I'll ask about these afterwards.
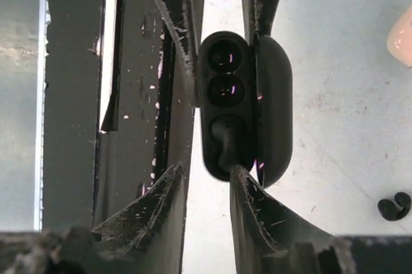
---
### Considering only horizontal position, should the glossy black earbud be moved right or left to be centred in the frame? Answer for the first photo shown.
left

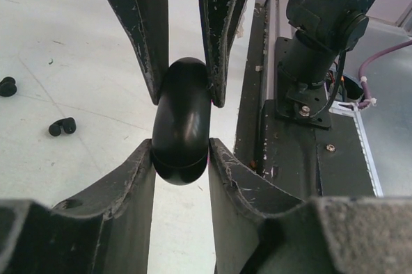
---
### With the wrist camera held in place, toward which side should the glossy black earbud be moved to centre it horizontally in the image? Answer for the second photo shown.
right

